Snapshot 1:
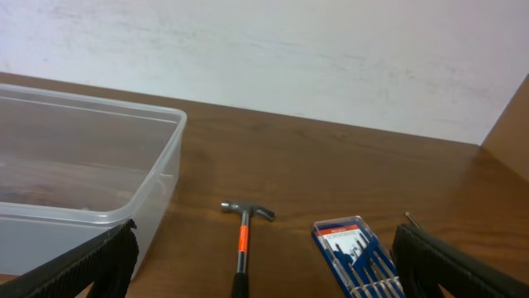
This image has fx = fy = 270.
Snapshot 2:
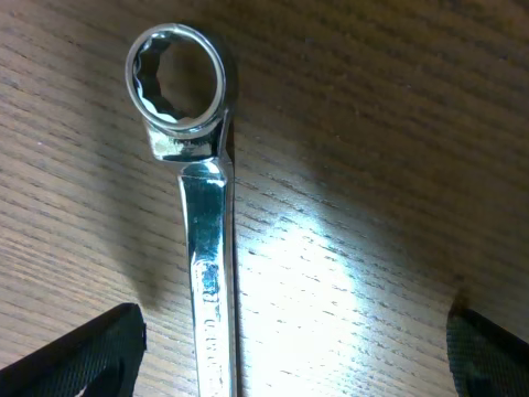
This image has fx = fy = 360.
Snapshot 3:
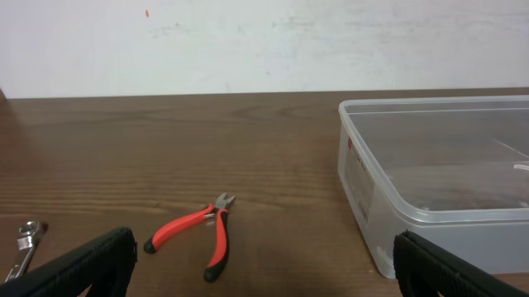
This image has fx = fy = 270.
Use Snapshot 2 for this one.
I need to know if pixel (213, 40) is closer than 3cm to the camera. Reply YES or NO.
NO.
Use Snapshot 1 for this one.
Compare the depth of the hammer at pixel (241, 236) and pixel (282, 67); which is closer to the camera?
The hammer at pixel (241, 236).
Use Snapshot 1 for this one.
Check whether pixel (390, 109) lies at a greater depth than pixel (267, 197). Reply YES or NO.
YES.
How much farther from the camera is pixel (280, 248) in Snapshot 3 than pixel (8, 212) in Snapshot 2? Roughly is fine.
17cm.
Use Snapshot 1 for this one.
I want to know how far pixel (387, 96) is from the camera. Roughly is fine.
60cm.
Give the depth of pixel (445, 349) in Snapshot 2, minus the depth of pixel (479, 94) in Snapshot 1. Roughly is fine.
-49cm.
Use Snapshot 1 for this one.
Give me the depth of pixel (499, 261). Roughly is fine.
34cm.
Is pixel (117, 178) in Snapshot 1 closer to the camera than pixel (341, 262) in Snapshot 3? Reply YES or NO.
NO.
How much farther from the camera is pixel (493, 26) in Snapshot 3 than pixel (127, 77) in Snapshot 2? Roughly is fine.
46cm.
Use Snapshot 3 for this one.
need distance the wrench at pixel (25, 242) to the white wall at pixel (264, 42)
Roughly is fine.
47cm.
